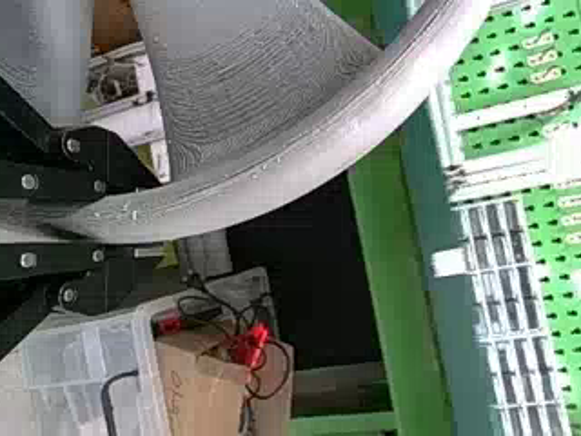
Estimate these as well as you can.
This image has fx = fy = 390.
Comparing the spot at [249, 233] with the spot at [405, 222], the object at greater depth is the spot at [249, 233].
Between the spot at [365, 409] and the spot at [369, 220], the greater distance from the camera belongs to the spot at [365, 409].
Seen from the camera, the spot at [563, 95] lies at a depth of 0.978 metres.
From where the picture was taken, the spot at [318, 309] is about 1.280 metres away.
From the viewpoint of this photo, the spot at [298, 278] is 1.296 metres away.
